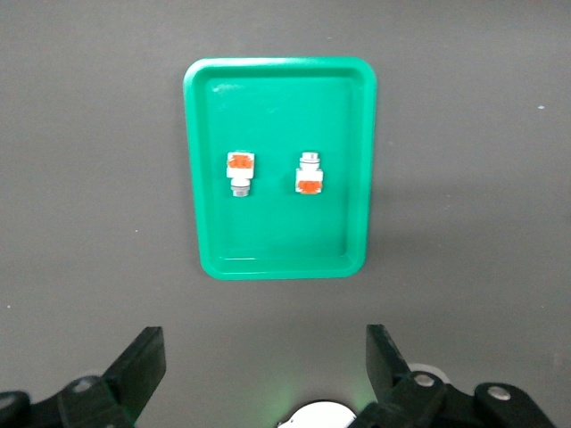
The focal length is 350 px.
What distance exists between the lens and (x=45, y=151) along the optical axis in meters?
0.518

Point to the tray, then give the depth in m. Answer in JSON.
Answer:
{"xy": [277, 107], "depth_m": 0.508}

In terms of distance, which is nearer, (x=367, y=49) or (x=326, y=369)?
(x=367, y=49)

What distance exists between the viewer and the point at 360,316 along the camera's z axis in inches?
24.58

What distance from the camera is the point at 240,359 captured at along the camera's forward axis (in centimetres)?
64.7

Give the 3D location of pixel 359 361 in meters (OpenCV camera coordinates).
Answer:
(0.135, 0.274, 0.657)

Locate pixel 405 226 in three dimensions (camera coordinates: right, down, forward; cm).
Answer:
(19.4, 1.4, 57.3)

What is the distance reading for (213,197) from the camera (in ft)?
1.781

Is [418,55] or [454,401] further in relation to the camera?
[418,55]

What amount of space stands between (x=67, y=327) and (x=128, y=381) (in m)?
0.619

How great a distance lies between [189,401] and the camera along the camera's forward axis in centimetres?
67.5

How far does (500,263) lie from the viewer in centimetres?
60.0

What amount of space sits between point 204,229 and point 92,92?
0.836 feet

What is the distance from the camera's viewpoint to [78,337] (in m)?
0.622

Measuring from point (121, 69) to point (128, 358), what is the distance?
48.2cm

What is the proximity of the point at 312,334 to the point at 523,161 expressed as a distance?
457 millimetres

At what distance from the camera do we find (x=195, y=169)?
1.656 ft

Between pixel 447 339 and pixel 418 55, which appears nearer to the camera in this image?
pixel 418 55
